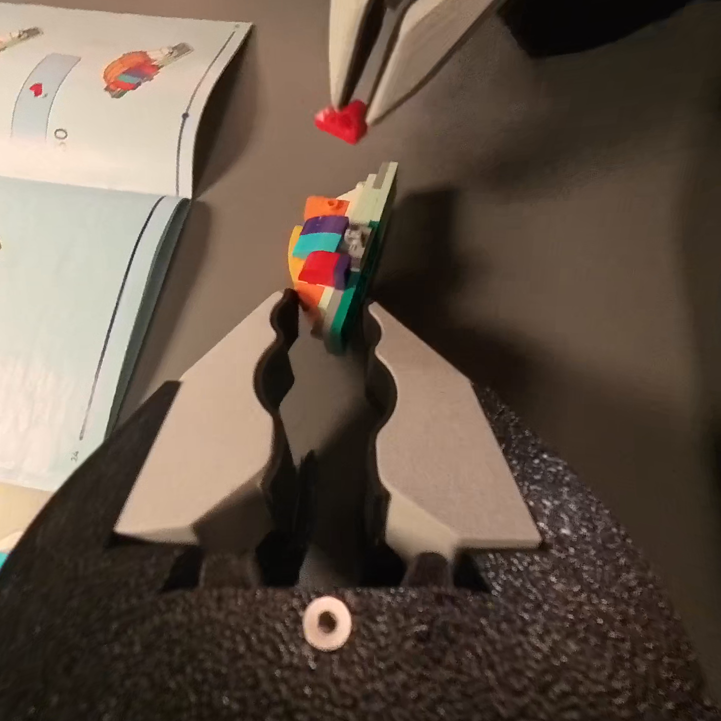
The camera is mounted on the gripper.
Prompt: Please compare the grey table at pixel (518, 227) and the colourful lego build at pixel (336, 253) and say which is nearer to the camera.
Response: colourful lego build

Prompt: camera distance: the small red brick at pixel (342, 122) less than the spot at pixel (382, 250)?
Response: Yep.

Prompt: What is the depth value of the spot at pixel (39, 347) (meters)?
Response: 0.141

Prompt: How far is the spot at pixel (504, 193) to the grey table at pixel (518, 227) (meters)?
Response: 0.018

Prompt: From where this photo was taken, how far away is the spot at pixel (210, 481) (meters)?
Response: 0.070

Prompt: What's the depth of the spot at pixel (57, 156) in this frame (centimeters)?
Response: 16.6

